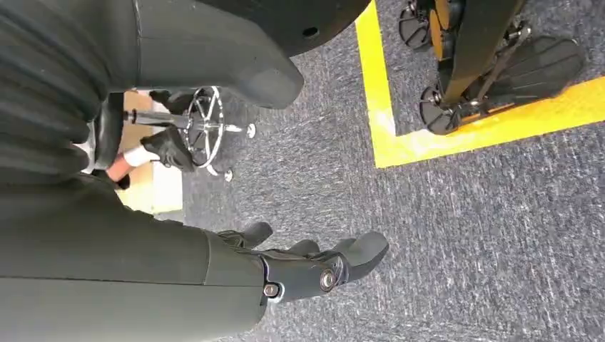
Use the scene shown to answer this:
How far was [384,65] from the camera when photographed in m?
0.700

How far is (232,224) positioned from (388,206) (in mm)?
650

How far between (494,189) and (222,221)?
37.06 inches

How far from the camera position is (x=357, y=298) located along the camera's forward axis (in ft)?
2.424

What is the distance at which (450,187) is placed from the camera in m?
0.589

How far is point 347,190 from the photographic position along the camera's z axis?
0.767 m

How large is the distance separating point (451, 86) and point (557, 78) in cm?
18.6

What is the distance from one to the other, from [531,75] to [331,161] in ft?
1.483

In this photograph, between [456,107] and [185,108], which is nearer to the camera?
[456,107]

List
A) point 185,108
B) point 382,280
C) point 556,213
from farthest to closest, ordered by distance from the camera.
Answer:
point 185,108, point 382,280, point 556,213

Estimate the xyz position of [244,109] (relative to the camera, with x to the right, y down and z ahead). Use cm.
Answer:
(-21.0, -23.0, 110.8)

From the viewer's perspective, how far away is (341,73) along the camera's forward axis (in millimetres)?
796

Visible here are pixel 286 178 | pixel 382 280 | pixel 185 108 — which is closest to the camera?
pixel 382 280

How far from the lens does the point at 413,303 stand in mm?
636

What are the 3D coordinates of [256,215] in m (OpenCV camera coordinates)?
(-0.156, 0.142, 1.037)

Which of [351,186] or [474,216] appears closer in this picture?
[474,216]

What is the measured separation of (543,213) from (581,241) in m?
0.059

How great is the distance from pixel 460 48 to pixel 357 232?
1.665 feet

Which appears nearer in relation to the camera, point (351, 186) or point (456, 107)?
point (456, 107)

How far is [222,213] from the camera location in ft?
3.915

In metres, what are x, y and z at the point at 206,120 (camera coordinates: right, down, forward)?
(-0.373, -0.204, 1.195)

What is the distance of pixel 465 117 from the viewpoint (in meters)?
0.558

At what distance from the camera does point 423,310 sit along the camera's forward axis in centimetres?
61.9
